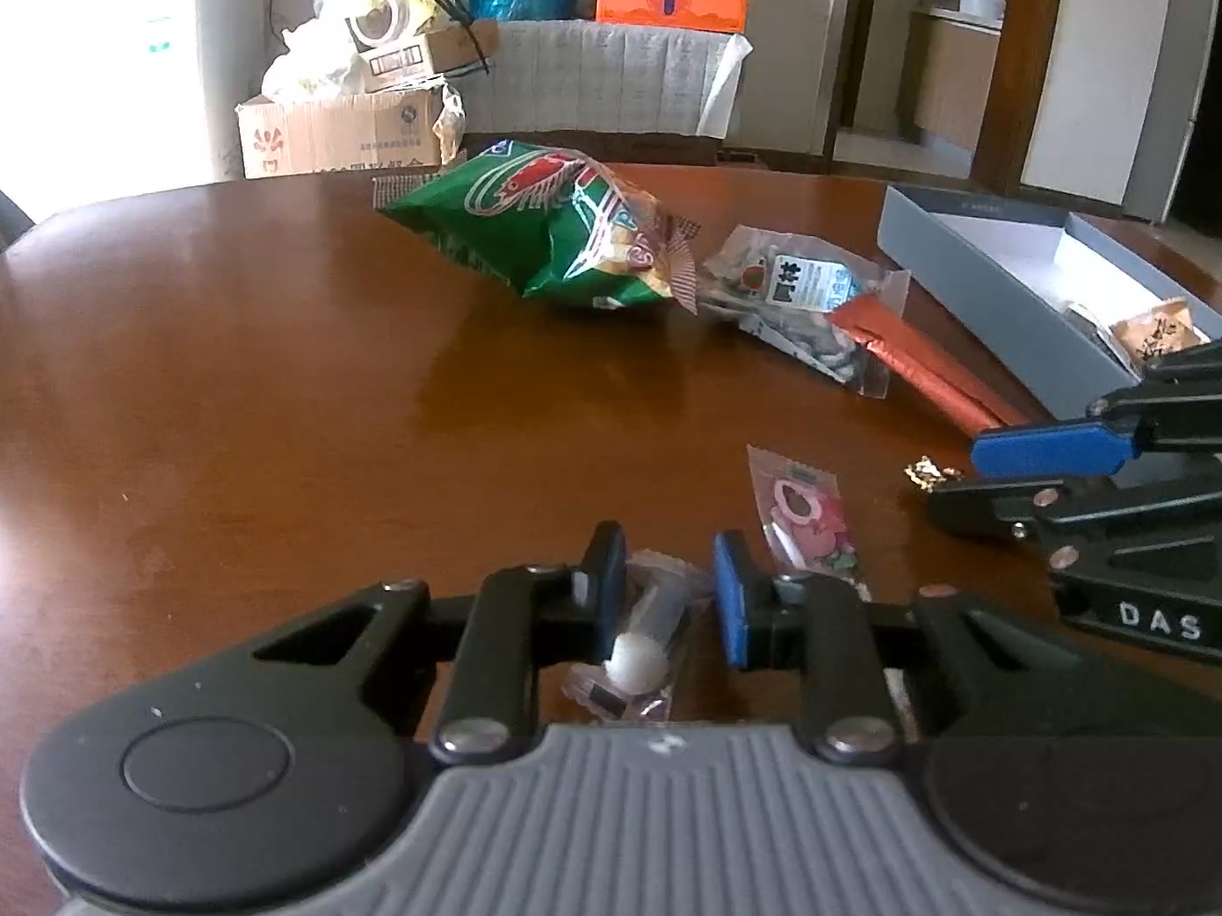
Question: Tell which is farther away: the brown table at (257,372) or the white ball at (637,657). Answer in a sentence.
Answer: Between the brown table at (257,372) and the white ball at (637,657), the object deeper in the scene is the brown table.

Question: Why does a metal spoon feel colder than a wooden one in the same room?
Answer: Metal conducts heat away from your hand faster than wood does.

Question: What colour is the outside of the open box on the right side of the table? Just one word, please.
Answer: Grey

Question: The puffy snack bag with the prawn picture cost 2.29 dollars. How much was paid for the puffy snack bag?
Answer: 2.29 dollars

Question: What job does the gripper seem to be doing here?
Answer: Picking up small wrapped items

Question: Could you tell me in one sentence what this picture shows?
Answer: A gripper with two jaws reaches over a small clear-wrapped item on a round wooden table, with snack packets, an open grey box and a second gripper nearby.

